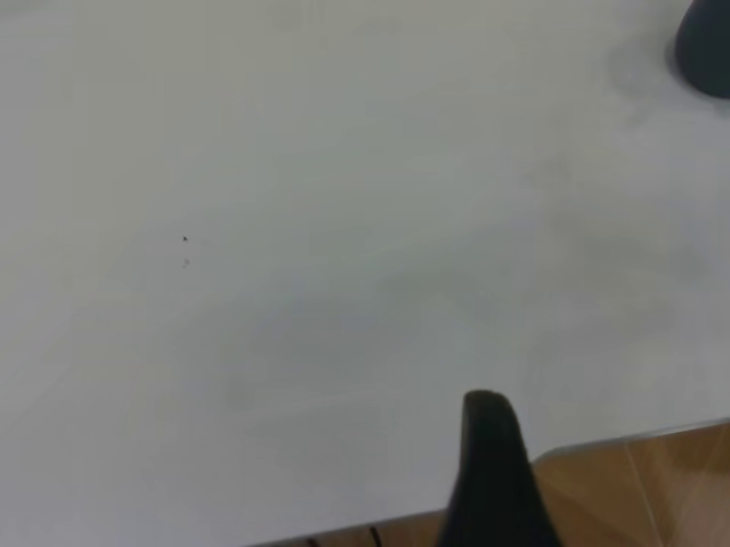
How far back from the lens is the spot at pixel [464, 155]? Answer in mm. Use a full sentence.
The picture puts the spot at pixel [464, 155] at a depth of 569 mm.
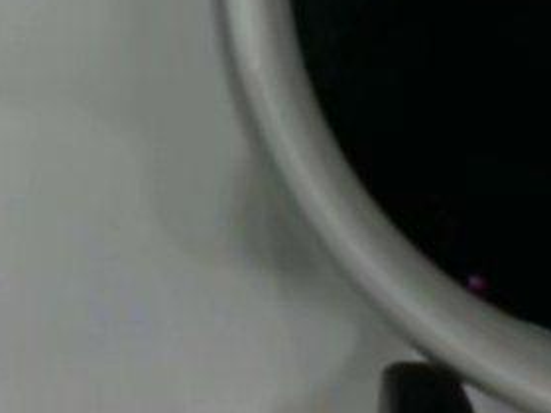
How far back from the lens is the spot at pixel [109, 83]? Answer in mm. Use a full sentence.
The picture puts the spot at pixel [109, 83] at a depth of 190 mm.
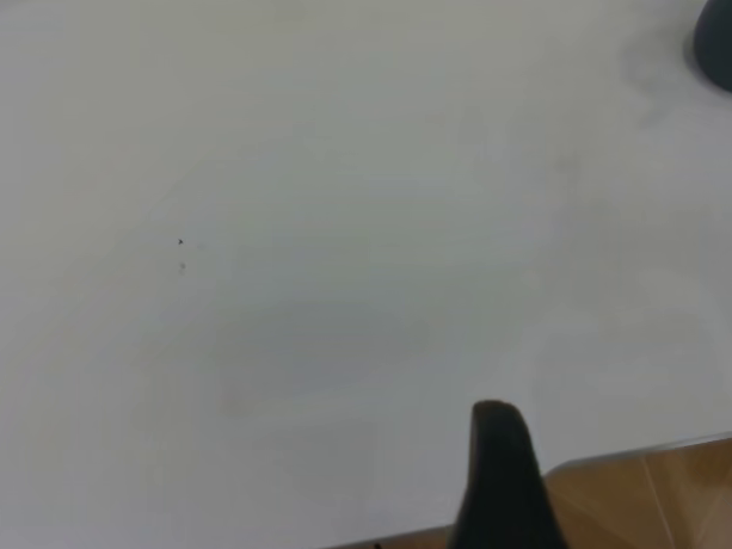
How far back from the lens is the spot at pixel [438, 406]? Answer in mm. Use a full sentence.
The picture puts the spot at pixel [438, 406] at a depth of 475 mm.
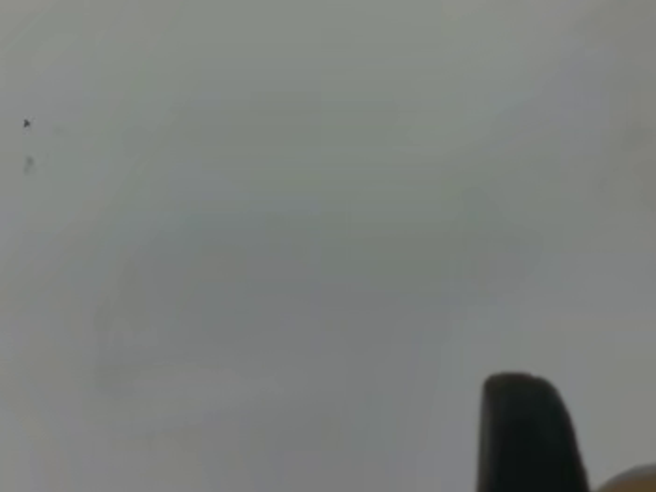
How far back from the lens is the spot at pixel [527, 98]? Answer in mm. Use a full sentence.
The picture puts the spot at pixel [527, 98] at a depth of 537 mm.
